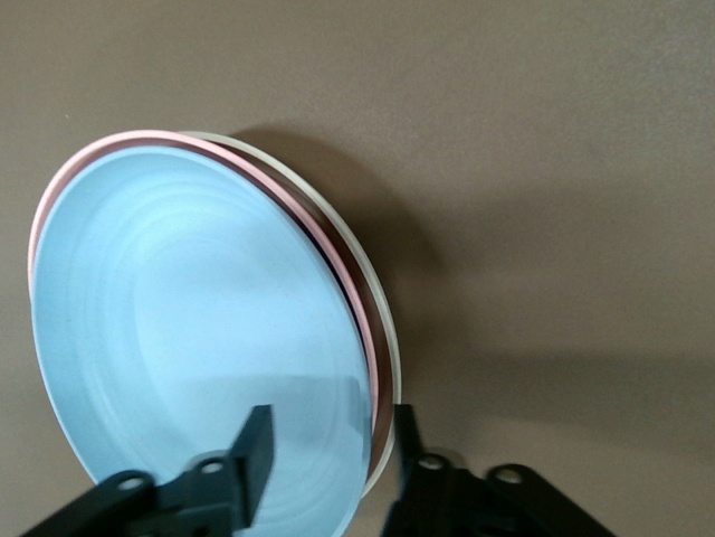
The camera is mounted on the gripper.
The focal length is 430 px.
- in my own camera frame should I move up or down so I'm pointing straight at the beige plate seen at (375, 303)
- up
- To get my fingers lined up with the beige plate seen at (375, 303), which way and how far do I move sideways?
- 17 mm to the right
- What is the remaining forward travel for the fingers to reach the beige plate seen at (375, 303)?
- 12 mm
